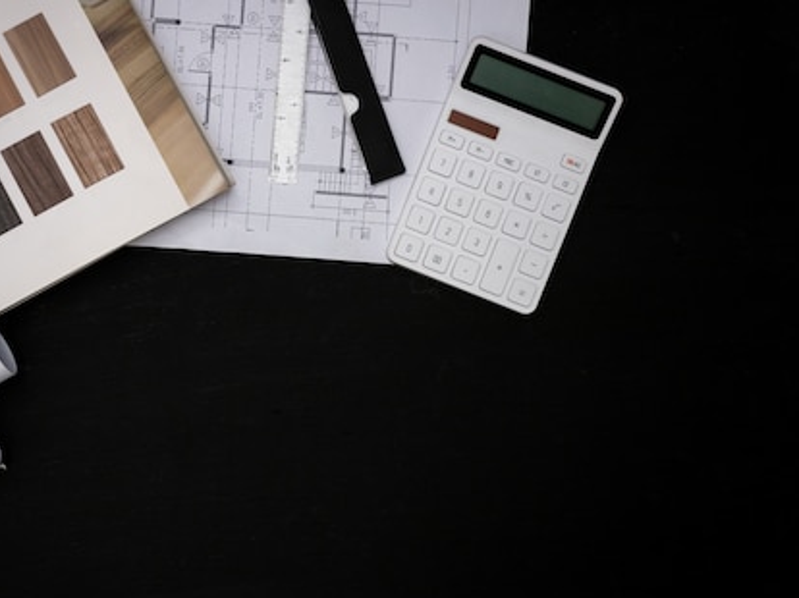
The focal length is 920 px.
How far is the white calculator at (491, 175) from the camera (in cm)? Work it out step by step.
Edge pixels: (551, 62), (457, 288)
Physical size ≈ 18.0 cm
Size in pixels = √((551 − 457)² + (288 − 62)²) = 245 px
Depth = focal length × physical size ÷ size in pixels = 920 × 18.0 ÷ 245 = 67.6 cm
